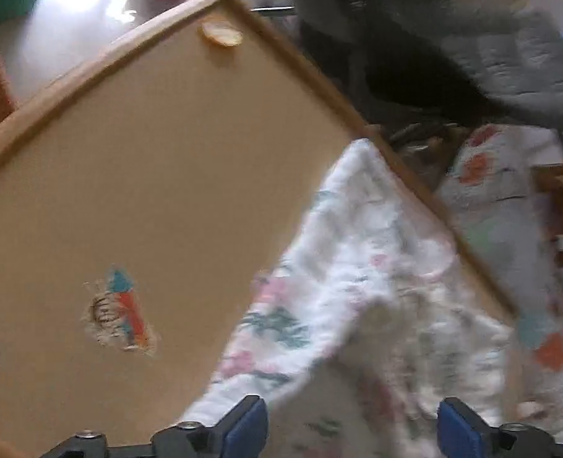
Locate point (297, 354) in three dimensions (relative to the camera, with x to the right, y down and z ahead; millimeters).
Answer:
(6, 54, 194)

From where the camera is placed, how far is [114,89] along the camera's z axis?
0.236m

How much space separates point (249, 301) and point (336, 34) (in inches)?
23.81

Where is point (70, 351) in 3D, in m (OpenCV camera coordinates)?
(-0.082, 0.043, 0.160)

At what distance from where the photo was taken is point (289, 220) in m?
0.285

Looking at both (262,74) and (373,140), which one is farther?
(373,140)

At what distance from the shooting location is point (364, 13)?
672 millimetres

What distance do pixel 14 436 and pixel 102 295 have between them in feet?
0.226

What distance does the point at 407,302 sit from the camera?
1.003 feet

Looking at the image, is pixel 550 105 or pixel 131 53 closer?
pixel 131 53

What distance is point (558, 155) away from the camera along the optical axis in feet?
4.840

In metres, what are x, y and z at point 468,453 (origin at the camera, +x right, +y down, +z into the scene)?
(0.042, 0.051, 0.092)

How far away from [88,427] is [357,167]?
0.829 ft

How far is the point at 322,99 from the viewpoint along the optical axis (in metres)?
0.389

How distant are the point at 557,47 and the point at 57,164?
1178 mm

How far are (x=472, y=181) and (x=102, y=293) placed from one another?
114.9 centimetres

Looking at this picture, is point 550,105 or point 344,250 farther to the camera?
point 550,105

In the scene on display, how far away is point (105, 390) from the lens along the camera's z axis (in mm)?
161

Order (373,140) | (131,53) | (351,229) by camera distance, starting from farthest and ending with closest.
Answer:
(373,140) > (351,229) > (131,53)

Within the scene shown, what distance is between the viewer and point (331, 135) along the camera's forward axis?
1.219 feet

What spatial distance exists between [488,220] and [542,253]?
0.161 m

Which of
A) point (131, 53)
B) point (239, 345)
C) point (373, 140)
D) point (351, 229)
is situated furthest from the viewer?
point (373, 140)

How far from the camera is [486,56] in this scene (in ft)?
3.323
